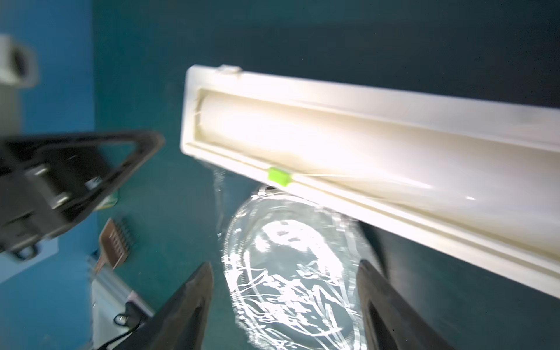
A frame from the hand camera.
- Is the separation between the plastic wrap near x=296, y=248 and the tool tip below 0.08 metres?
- No.
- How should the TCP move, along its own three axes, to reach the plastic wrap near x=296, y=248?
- Right: 0.017 metres, down: 0.113 metres, forward: 0.124 metres.
